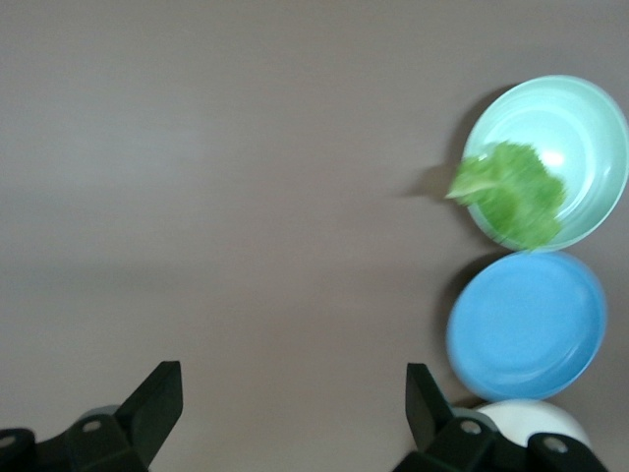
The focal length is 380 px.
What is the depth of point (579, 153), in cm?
45.2
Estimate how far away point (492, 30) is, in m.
0.43
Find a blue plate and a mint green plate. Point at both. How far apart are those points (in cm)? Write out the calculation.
Blue plate: at (527, 324), depth ≈ 47.8 cm
Mint green plate: at (562, 115), depth ≈ 44.3 cm
Offset across the image ≈ 25.3 cm
Depth offset = 47.8 − 44.3 = 3.5 cm
Distance = √(offset across the image² + depth offset²) = √(25.3² + 3.5²) = 25.5 cm
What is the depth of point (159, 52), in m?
0.42
